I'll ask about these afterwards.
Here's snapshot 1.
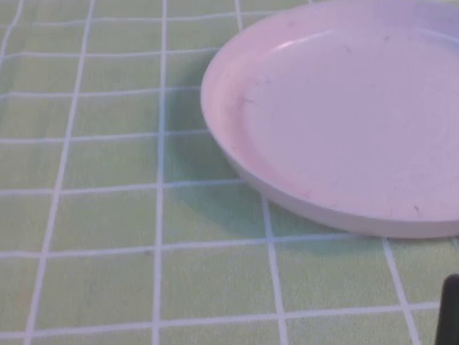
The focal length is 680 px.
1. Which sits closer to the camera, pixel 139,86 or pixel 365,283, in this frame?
pixel 365,283
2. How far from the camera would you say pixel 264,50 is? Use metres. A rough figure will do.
0.39
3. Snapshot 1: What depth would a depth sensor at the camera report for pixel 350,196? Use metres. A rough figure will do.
0.31
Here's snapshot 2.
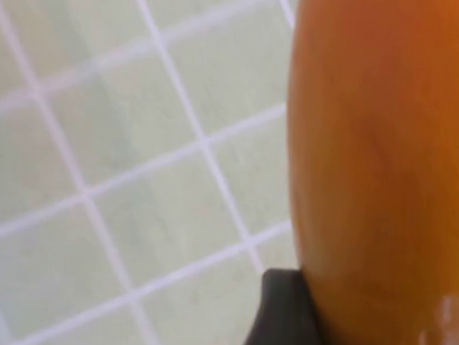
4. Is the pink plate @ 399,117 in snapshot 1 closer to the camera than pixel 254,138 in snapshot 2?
nope
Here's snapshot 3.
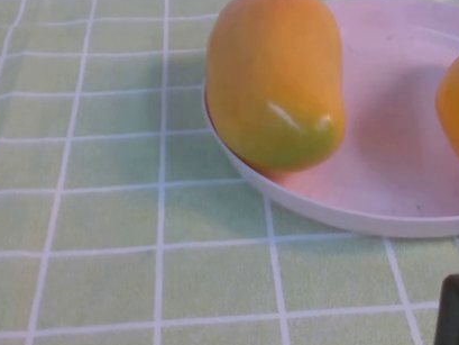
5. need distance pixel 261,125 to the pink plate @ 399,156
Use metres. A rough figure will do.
0.08
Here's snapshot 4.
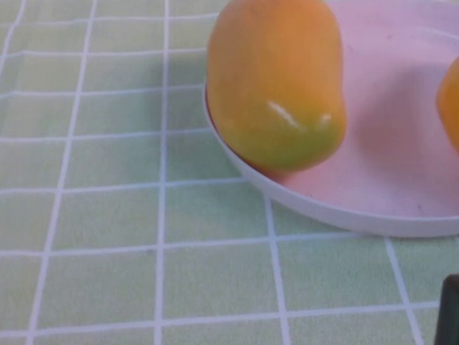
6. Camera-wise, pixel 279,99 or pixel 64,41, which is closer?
pixel 279,99
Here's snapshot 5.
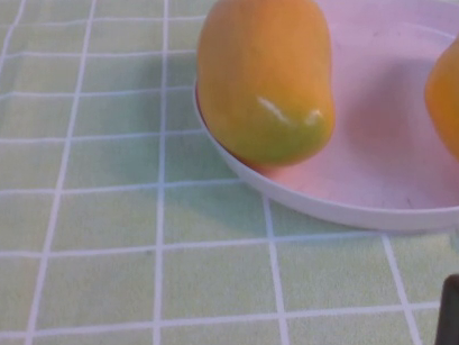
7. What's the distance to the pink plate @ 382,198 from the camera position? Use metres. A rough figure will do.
0.31
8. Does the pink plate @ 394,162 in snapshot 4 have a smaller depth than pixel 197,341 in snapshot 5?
nope
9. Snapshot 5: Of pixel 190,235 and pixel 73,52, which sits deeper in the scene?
pixel 73,52
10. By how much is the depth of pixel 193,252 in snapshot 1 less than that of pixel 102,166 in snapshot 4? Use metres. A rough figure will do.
0.04
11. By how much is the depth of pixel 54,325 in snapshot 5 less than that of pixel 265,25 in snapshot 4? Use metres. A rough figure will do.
0.04
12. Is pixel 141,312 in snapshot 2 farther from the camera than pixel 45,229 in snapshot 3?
nope
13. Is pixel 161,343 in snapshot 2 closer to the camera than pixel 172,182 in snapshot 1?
yep
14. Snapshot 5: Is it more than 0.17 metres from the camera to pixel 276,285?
yep
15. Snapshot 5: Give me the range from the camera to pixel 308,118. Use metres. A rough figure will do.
0.27
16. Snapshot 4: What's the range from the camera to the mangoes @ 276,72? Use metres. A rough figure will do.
0.28
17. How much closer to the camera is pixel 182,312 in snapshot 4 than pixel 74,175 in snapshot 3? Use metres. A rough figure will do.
0.06
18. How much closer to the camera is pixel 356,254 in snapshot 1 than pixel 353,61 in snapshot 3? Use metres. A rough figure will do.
0.11
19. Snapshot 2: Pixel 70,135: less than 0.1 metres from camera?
nope
